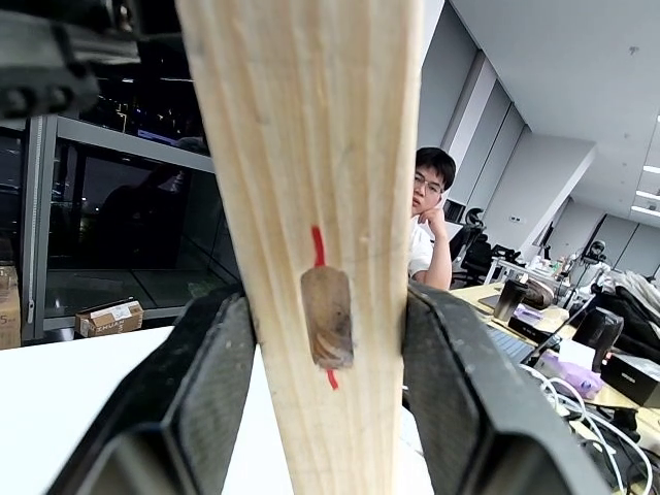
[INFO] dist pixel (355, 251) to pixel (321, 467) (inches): 3
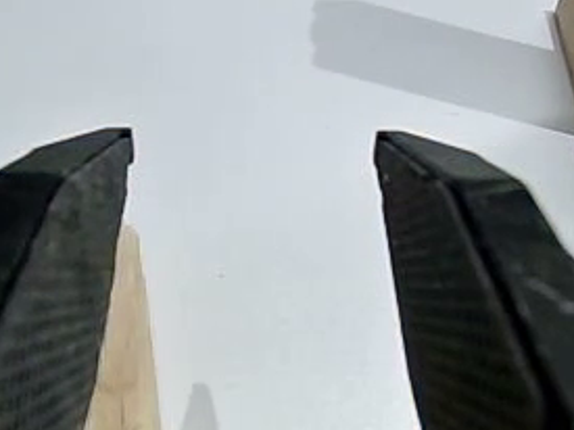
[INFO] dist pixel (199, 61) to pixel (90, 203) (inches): 8
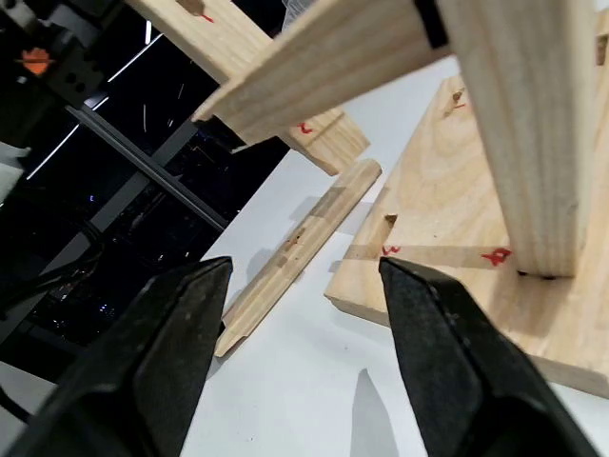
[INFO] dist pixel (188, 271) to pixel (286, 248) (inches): 8
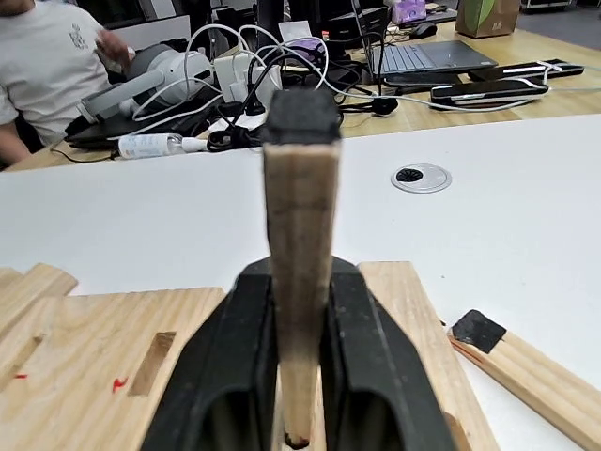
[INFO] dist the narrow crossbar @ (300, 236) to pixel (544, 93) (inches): 23
